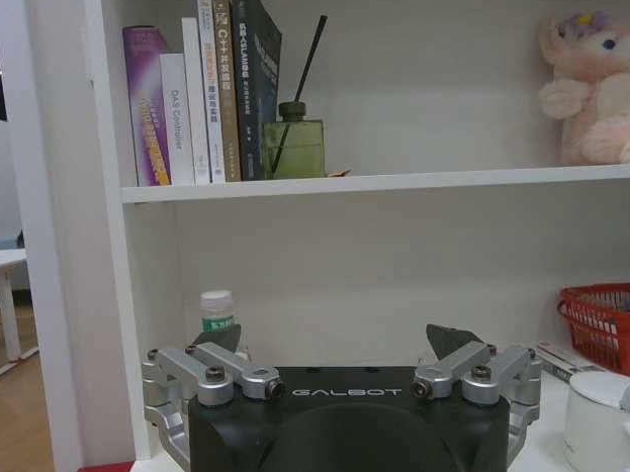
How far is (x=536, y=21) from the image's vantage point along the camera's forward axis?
73.5 centimetres

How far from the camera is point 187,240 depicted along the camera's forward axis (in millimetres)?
719

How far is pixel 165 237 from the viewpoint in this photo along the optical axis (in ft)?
2.099

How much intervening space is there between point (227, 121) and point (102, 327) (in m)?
0.472

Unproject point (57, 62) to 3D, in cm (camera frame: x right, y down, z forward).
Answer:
(-44.0, -29.7, 67.6)

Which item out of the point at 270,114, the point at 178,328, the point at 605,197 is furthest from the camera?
the point at 605,197

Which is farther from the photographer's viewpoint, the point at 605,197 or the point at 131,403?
the point at 605,197

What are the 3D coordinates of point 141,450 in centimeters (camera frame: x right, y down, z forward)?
(-21.9, 27.0, 49.3)

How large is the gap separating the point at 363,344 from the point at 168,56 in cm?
58.4

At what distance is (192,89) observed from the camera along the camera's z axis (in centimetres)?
51.3

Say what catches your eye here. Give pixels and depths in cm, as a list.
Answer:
- red basket (601, 311): 66.5 cm

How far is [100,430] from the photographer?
29.42 inches

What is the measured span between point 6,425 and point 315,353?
211.0cm

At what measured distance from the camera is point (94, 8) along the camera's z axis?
0.442 metres

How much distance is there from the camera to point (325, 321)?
2.489 ft

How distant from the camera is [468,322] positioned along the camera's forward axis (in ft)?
2.574

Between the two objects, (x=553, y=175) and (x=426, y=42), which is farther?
(x=426, y=42)

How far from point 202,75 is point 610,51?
2.123 feet
